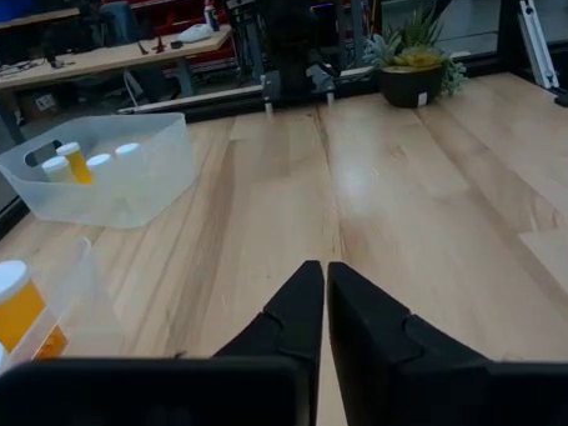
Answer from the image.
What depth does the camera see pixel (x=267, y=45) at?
68.2cm
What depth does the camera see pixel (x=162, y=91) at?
359.4cm
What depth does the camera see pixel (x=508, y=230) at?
33.8cm
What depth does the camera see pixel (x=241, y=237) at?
39.7cm
